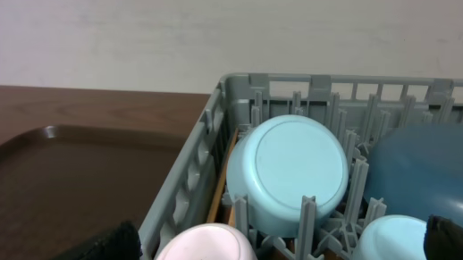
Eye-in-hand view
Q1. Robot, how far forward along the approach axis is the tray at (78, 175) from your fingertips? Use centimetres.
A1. Moving straight along its axis, the tool tip reaches the level of the tray at (78, 175) after 24.8 cm.

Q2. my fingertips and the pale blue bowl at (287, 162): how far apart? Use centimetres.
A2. The distance separating the pale blue bowl at (287, 162) from the fingertips is 15.8 cm.

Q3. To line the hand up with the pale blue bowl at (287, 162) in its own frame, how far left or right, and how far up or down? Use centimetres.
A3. In the end effector's frame, pointing the fingers straight at the pale blue bowl at (287, 162) calls for a shift of 0.9 cm right and 5.3 cm down.

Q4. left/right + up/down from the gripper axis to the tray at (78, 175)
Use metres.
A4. The alignment correction needed for the tray at (78, 175) in gripper coordinates is 0.260 m left and 0.131 m down.

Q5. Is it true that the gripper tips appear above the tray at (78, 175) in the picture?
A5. No.

